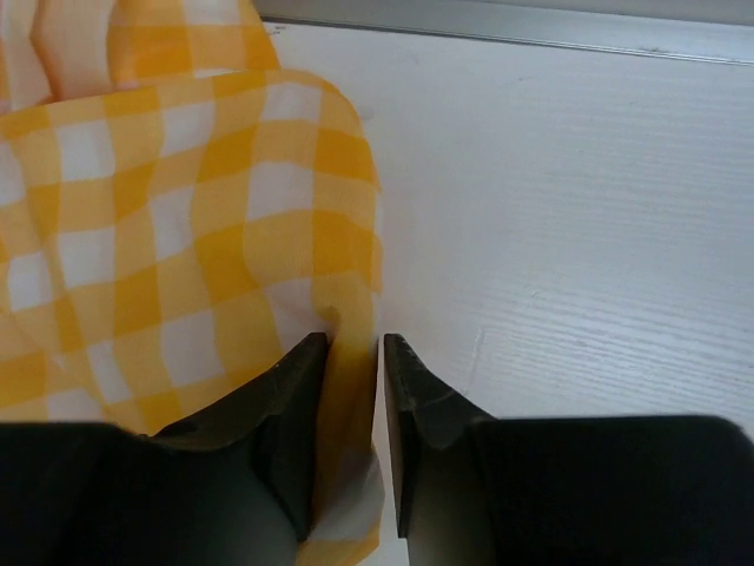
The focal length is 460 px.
jaw tips to the cloth near (153,237) forward along the gripper's pointing direction	61 mm
lateral gap from the fingertips to the cloth near (153,237)	left by 92 mm
